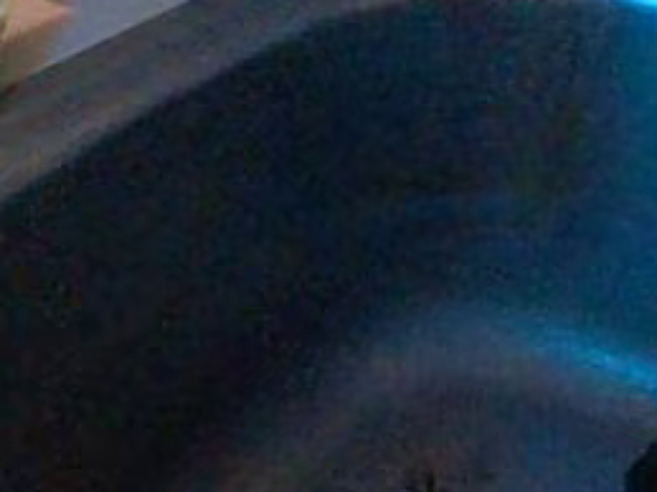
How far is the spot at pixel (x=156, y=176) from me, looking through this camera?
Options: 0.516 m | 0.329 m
0.329 m
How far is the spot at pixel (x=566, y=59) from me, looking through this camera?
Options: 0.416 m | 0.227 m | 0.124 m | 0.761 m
0.416 m
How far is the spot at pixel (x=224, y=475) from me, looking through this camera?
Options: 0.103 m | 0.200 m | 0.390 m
0.390 m
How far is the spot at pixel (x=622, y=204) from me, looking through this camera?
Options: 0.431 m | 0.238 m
0.431 m
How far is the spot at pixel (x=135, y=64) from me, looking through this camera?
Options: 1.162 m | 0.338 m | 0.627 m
0.338 m
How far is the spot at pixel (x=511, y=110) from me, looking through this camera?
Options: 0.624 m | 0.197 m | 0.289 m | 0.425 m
0.425 m
